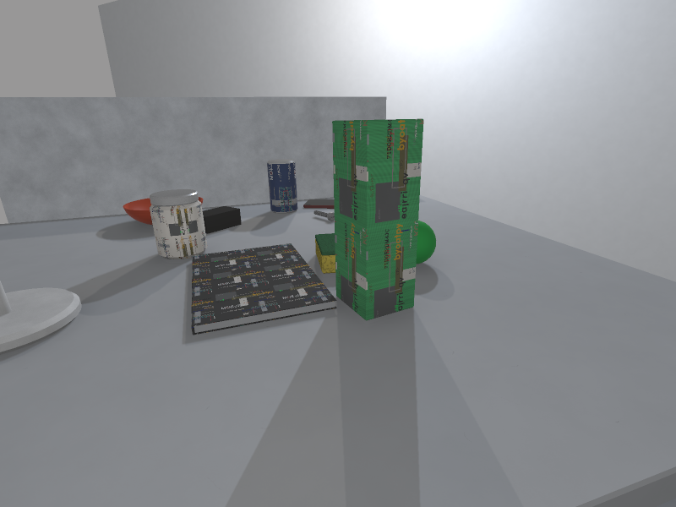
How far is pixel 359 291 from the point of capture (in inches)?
16.25

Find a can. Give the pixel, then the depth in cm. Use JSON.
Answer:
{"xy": [282, 186], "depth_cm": 87.5}

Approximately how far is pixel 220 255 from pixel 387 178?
1.086 feet

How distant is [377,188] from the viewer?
369 mm

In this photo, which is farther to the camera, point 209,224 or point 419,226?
point 209,224

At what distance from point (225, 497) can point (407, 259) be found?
0.276 metres

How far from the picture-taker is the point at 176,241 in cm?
59.5

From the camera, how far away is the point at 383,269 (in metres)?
0.401

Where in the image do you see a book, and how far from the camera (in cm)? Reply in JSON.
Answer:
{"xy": [253, 288], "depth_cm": 47.2}

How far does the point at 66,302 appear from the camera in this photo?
430 mm

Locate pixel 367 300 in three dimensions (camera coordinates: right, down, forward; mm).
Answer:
(32, 50, 404)

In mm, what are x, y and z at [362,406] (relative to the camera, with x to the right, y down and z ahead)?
(19, 117, 290)

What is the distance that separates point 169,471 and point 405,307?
27.8 centimetres

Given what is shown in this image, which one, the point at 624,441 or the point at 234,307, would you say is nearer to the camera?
the point at 624,441

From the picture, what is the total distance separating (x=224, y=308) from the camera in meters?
0.422

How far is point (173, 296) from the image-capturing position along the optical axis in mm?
481

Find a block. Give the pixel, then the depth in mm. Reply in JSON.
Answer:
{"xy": [220, 218], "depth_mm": 768}

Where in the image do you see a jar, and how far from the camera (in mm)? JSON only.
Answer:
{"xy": [177, 223], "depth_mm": 587}

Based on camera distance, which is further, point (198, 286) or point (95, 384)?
point (198, 286)

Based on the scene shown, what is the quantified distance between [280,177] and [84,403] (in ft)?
2.115

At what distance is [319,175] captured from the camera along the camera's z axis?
126.1cm
